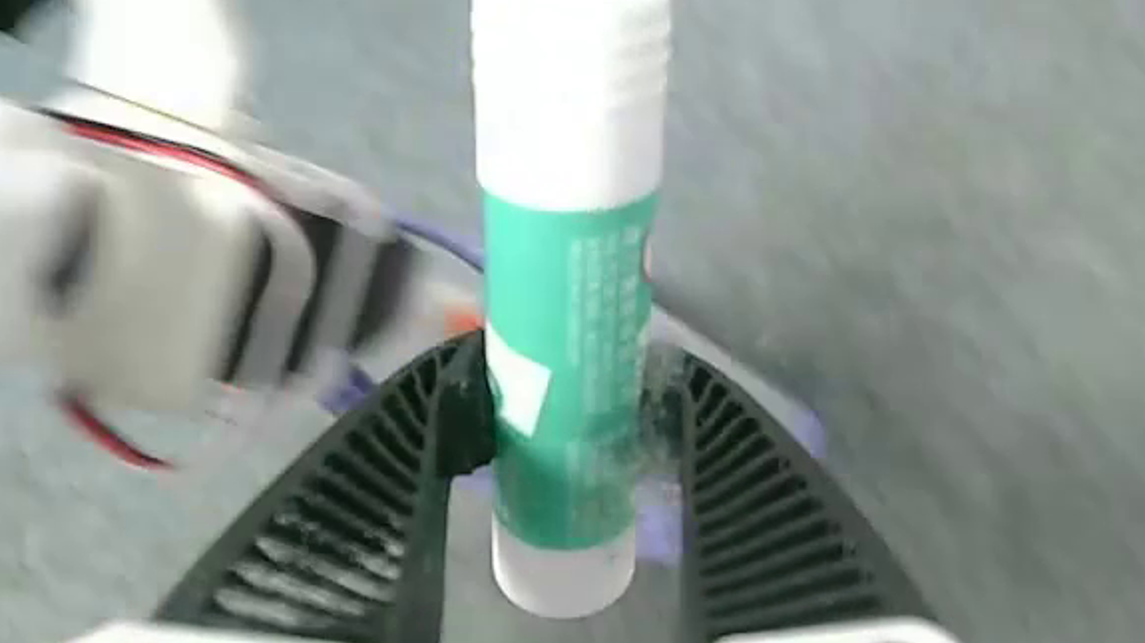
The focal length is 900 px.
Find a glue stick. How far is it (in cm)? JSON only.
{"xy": [570, 34], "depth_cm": 9.5}
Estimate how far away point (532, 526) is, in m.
0.126
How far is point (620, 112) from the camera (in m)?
0.101
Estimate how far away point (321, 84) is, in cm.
51.9
